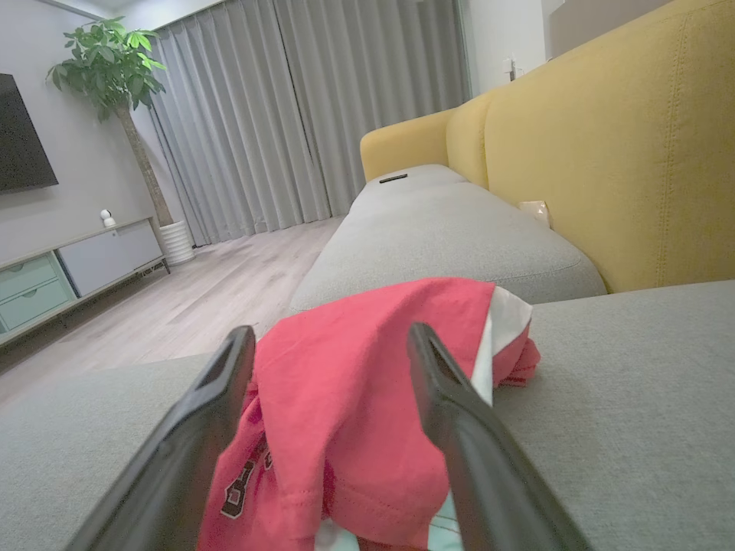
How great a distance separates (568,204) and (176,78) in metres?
3.974

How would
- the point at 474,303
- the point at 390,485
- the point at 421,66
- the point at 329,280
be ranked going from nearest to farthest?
the point at 390,485
the point at 474,303
the point at 329,280
the point at 421,66

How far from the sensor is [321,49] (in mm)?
3427

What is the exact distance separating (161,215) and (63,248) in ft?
4.203

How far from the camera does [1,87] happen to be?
6.956 ft

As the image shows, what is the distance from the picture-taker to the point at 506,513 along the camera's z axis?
0.197ft

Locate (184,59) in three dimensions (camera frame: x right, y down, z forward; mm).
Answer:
(-1720, -2043, 3515)

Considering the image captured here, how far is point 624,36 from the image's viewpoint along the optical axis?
0.622 metres

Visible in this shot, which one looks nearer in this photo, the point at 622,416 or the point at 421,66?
the point at 622,416

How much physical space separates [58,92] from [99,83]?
303 millimetres

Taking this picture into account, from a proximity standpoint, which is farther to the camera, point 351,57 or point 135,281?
point 351,57

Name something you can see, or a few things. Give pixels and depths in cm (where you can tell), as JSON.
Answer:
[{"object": "garment", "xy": [357, 413]}, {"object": "plant", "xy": [122, 68], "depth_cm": 282.5}]

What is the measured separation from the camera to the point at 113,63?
108.20 inches

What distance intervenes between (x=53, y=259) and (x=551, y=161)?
8.177 ft

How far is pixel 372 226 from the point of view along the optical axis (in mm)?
1061

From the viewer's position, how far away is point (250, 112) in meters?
3.619

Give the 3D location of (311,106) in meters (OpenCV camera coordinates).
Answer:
(-0.529, -1.558, 3.577)

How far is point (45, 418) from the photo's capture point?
407 mm
